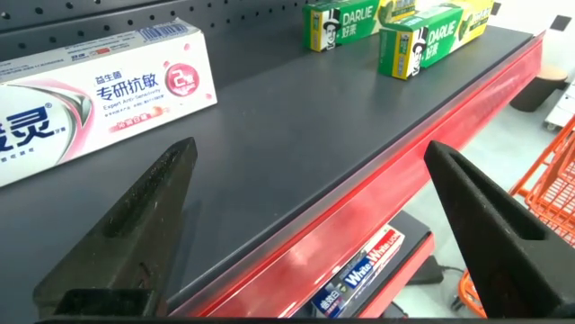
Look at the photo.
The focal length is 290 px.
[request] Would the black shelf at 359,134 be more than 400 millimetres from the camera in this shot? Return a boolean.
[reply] False
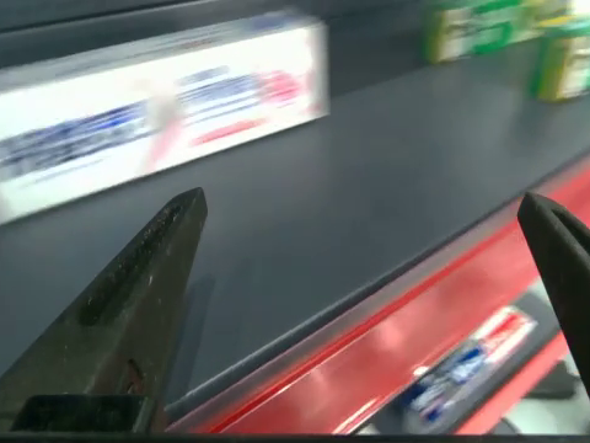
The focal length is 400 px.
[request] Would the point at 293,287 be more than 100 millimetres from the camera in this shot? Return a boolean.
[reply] True
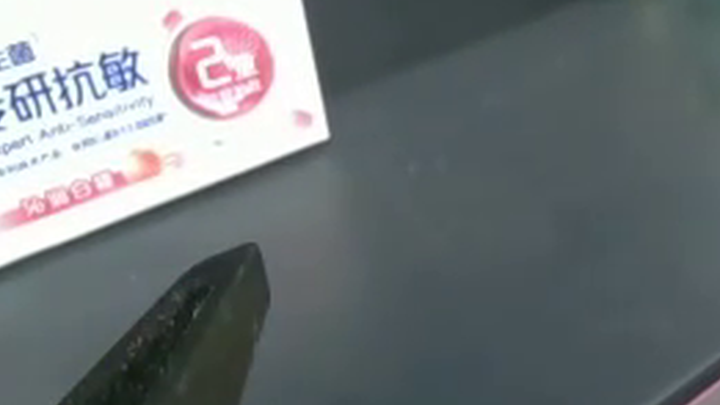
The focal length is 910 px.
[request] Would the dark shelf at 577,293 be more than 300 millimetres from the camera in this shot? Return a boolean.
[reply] False
